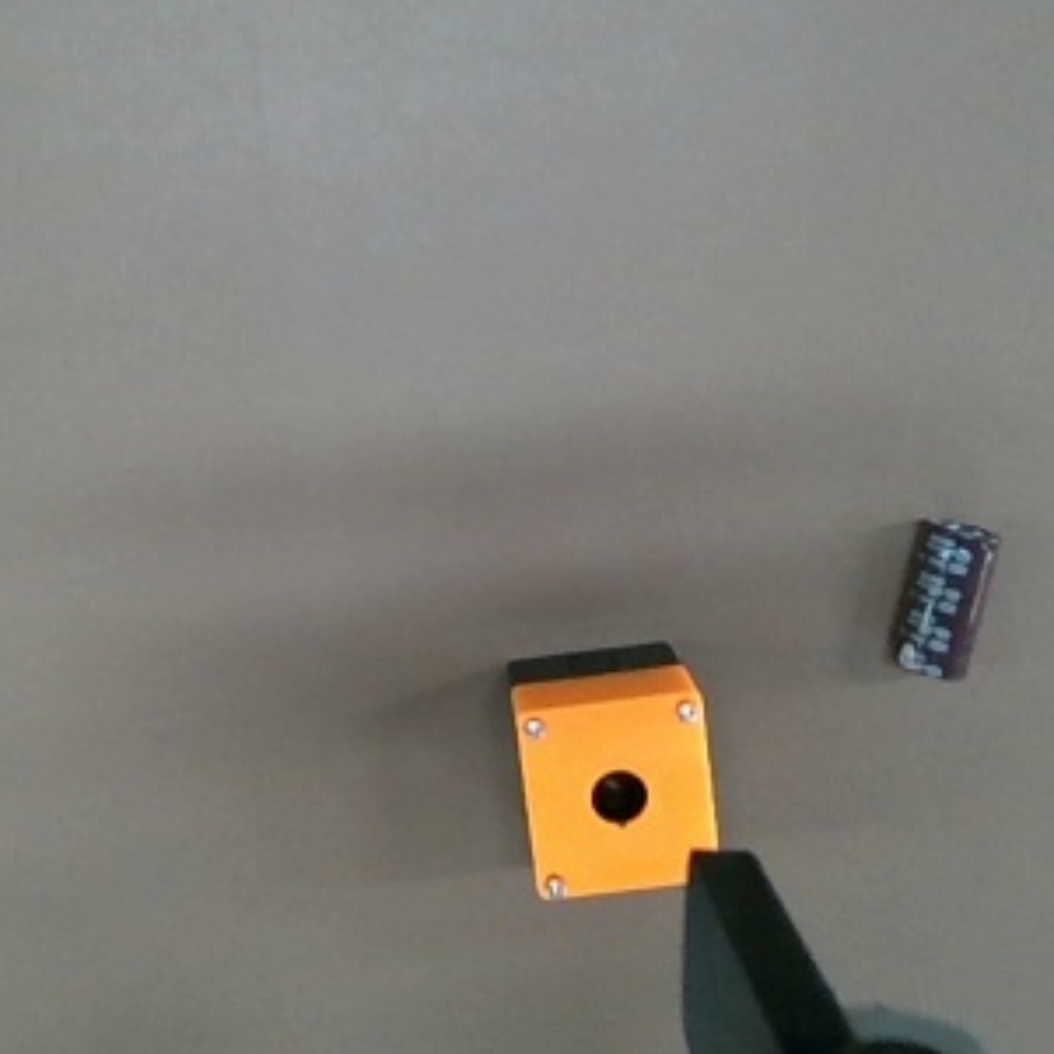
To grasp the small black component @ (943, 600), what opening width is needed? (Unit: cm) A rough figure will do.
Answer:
3
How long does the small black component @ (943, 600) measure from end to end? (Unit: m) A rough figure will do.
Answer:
0.06
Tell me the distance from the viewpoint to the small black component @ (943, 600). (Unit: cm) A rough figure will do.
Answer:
55
